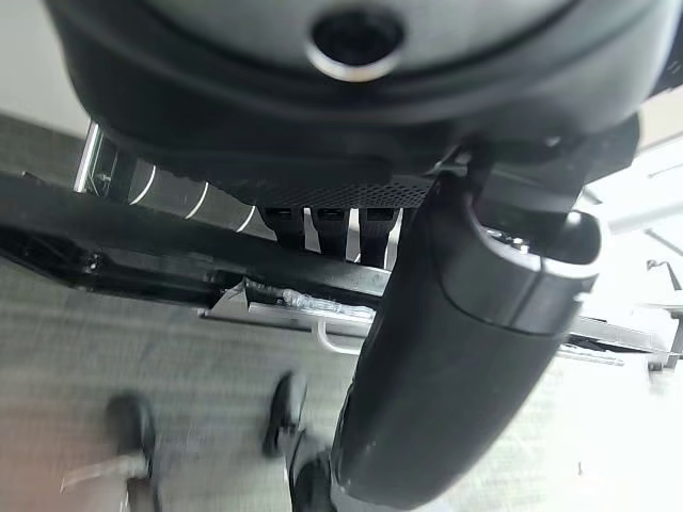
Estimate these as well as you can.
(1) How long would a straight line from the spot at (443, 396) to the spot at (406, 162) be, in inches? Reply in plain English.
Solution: As the crow flies, the spot at (443, 396) to the spot at (406, 162) is 1.9in.
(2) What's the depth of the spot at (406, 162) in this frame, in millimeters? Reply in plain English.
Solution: From the viewpoint of this photo, the spot at (406, 162) is 57mm away.
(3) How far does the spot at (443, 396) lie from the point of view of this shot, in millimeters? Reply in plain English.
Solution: The z-distance from the camera to the spot at (443, 396) is 68mm.
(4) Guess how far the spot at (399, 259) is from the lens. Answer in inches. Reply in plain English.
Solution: The spot at (399, 259) lies at roughly 2.7in from the camera.
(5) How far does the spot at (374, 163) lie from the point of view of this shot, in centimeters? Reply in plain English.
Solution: Along the camera's viewing axis, the spot at (374, 163) is 5.7cm out.
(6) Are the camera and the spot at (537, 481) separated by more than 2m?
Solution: No
